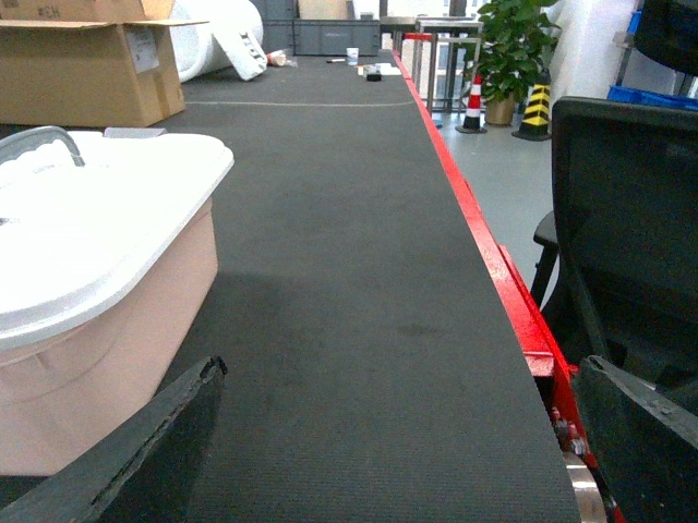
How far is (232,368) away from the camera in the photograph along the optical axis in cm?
39.7

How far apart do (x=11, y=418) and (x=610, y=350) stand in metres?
0.939

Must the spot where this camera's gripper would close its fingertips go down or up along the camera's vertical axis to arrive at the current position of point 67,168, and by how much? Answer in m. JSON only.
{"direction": "up", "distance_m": 0.112}

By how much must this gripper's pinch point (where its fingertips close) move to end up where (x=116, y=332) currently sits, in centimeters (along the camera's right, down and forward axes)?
(-16.2, 1.7, 17.5)

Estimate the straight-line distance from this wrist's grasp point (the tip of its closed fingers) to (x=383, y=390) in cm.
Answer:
28.9

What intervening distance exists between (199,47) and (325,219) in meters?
1.526

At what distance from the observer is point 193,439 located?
0.088 m

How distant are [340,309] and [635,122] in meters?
0.497

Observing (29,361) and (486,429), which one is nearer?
(29,361)

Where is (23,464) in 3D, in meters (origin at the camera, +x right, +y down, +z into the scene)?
(-0.212, 0.124, 0.276)

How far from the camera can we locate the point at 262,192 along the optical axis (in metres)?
0.786

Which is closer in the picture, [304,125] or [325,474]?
[325,474]

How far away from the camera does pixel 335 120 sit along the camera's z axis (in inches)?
49.10

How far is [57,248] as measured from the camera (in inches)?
10.25

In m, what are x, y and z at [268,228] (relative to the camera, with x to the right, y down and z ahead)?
(-0.133, -0.064, 0.658)

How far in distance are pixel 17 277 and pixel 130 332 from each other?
8.1 centimetres

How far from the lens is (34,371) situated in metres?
0.226

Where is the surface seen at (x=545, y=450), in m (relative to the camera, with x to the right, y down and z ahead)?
(0.144, 0.138, 0.331)

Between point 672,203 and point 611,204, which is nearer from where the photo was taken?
point 672,203

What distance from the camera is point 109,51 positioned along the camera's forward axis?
1.060 meters

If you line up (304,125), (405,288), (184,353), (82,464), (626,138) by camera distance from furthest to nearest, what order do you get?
(304,125) > (626,138) > (405,288) > (184,353) > (82,464)

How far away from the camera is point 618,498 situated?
3.41 inches

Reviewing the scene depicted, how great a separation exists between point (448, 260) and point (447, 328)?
0.146m

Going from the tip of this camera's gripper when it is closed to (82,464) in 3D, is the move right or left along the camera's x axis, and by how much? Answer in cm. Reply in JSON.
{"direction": "left", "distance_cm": 5.3}

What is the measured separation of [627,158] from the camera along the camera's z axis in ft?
2.145

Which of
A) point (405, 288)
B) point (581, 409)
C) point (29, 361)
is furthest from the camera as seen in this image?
point (405, 288)

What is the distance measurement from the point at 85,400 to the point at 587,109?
28.25 inches
